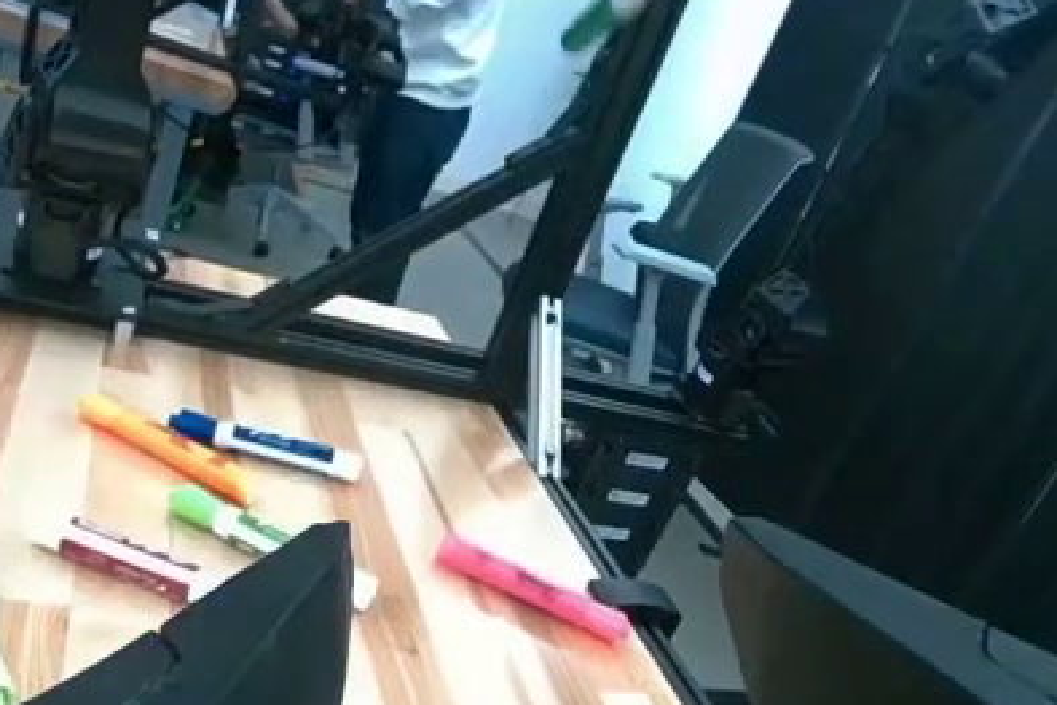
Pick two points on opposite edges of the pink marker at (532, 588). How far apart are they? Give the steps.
True size ≈ 11.9 cm
Edge pixels: (440, 546), (625, 631)
Apparent size = sqrt((625 - 440)^2 + (631 - 546)^2) = 204 px
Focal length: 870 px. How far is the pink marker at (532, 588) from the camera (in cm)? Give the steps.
Distance = focal length * true size / apparent size = 870 * 11.9 / 204 = 50.8 cm
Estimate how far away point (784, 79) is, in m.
2.823
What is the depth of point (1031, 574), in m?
1.983
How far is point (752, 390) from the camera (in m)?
0.840
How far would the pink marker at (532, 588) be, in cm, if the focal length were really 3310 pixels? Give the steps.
Distance = focal length * true size / apparent size = 3310 * 11.9 / 204 = 193.1 cm
